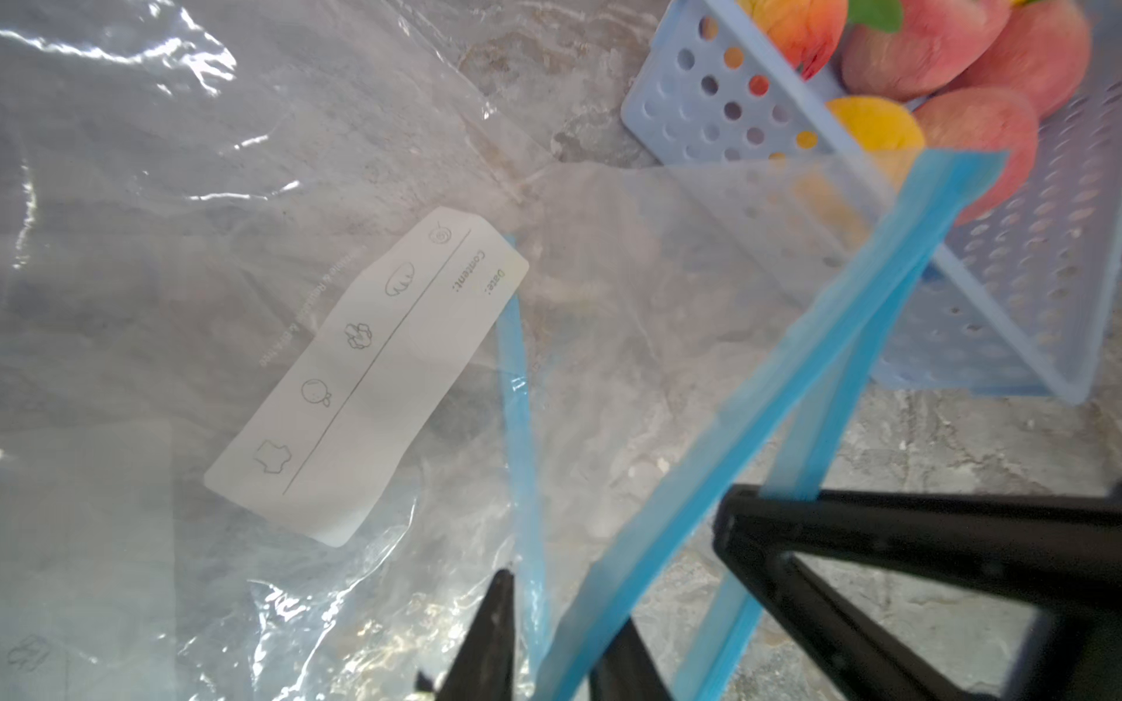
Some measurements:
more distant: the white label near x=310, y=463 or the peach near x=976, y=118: the peach
